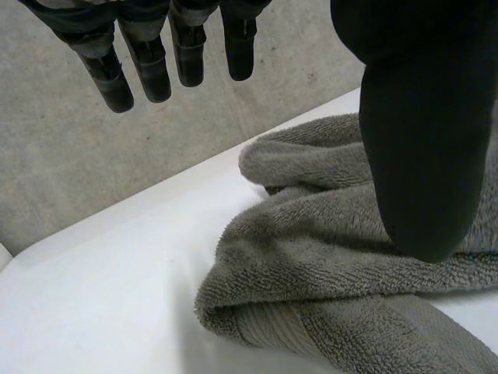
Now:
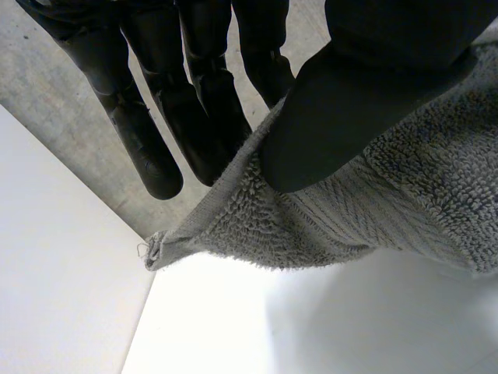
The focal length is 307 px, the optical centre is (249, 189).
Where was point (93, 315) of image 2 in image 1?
out of view
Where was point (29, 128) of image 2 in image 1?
out of view
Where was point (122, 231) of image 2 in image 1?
out of view
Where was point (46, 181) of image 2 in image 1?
out of view
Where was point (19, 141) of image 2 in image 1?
out of view
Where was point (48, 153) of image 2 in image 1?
out of view
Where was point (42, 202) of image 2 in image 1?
out of view
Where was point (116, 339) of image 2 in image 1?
out of view
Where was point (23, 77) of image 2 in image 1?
out of view
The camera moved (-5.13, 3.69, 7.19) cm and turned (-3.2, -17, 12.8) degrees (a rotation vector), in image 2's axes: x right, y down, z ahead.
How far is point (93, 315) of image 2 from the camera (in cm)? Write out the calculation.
Same point in image 1: out of view, so can't triangulate
Depth by eye ≈ 42.3 cm
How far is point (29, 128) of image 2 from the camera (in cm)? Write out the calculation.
Same point in image 1: out of view, so can't triangulate
Depth by eye ≈ 58.5 cm
